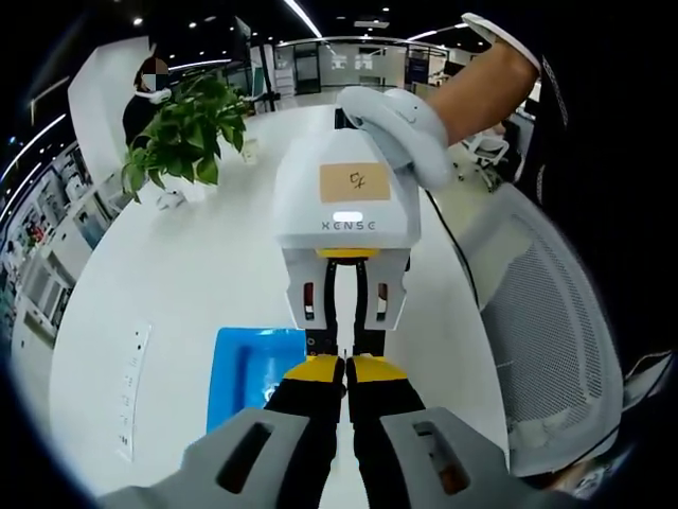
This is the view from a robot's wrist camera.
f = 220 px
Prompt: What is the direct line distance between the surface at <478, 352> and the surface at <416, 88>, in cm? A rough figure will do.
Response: approx 567 centimeters

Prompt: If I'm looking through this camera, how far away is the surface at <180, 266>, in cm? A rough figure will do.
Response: The surface at <180, 266> sits about 38 centimeters away.

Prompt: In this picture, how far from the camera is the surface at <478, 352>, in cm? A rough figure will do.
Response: It's roughly 25 centimeters from the lens.

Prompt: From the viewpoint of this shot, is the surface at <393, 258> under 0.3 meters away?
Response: yes

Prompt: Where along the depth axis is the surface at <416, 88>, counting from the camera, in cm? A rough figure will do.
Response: That's 393 centimeters.

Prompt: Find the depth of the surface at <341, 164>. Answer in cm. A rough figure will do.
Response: It's about 8 centimeters away.

